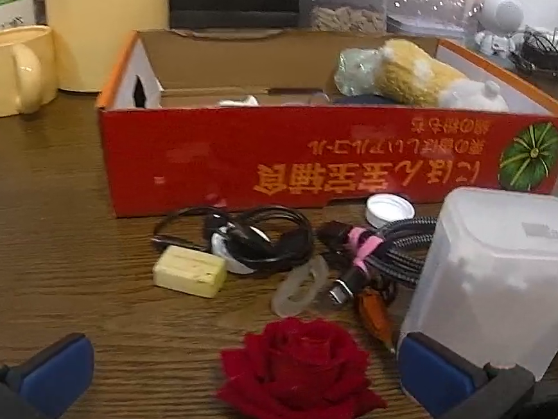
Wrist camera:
Reading the objects left to right like words in a sentence, does the red rose at (x=300, y=381) come before or after the yellow block at (x=190, y=272)?
After.
Would a robot that believes the red rose at (x=300, y=381) is further left than the yellow block at (x=190, y=272) in this view be mistaken?
Yes.
